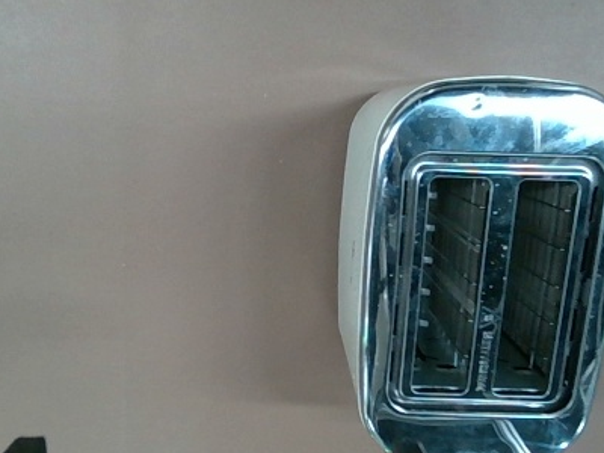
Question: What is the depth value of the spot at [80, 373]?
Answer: 559 millimetres

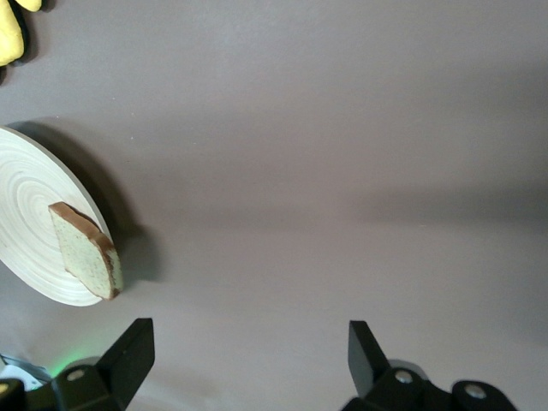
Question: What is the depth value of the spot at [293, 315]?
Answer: 431 millimetres

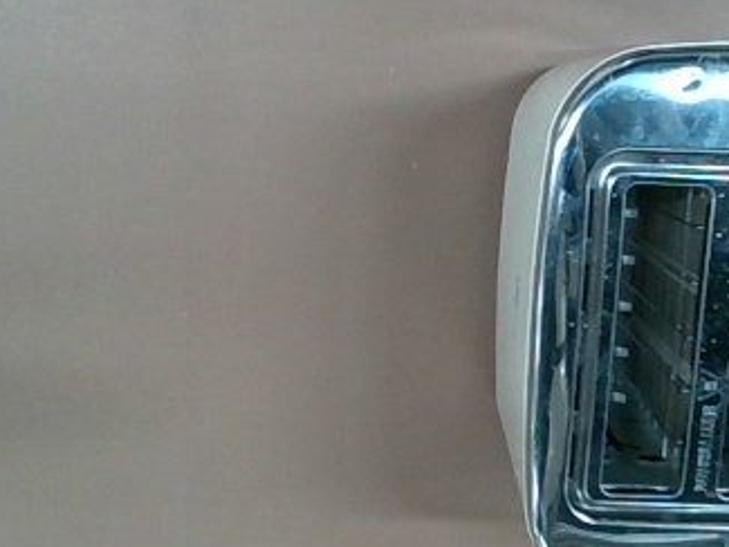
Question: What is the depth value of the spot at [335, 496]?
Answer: 588 millimetres

